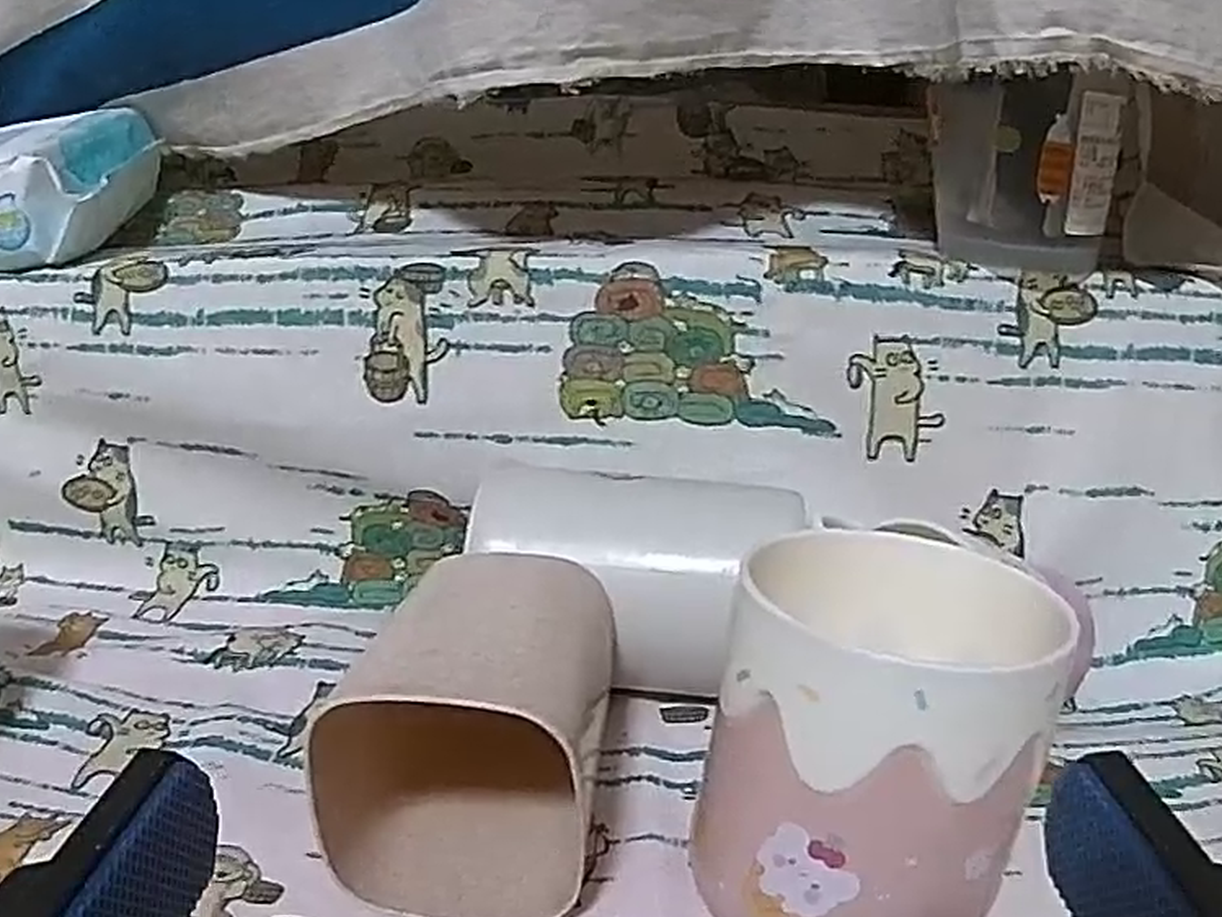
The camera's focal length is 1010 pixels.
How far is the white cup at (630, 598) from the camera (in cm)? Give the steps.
Physical size: about 7.3 cm
Edge pixels: (623, 689), (641, 478)
Size in pixels = sqrt((641 - 623)^2 + (689 - 478)^2) = 212 px
Depth = focal length * physical size / size in pixels = 1010 * 7.3 / 212 = 34.8 cm
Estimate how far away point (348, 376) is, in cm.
39.4
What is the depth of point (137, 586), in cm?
42.7
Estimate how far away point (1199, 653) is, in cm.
40.8
